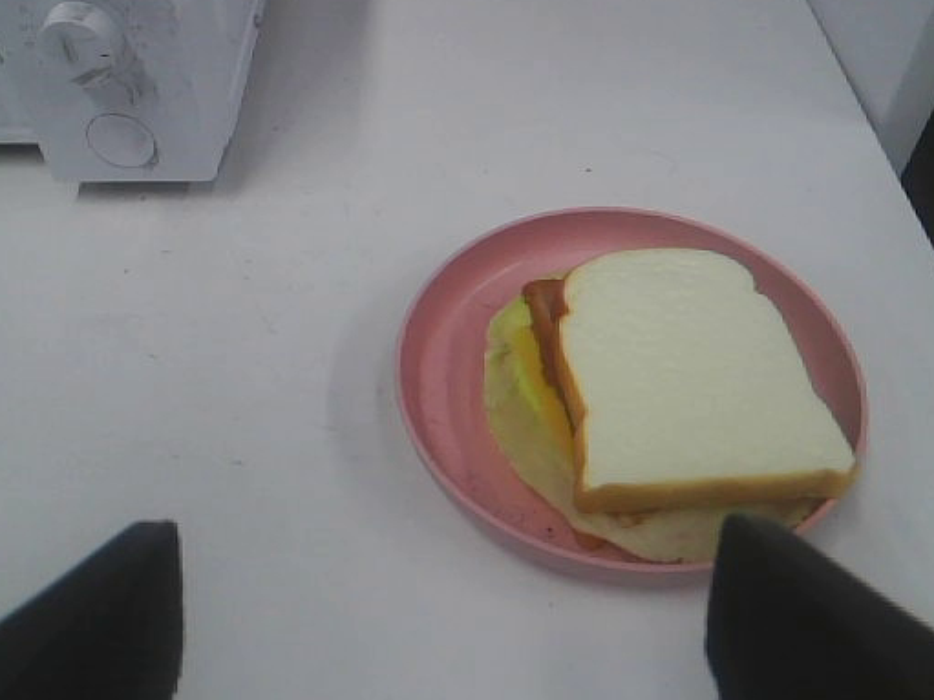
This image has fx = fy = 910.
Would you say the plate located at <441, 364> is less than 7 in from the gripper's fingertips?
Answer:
nope
